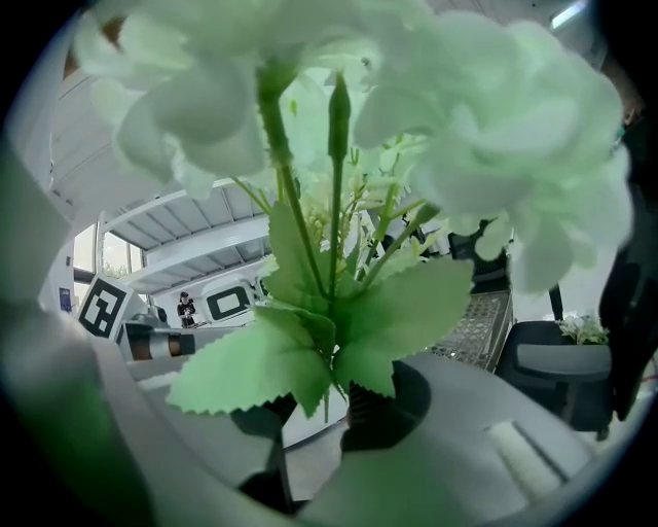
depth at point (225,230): 130.0 centimeters
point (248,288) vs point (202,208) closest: Point (248,288)
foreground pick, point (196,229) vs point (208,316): Point (208,316)
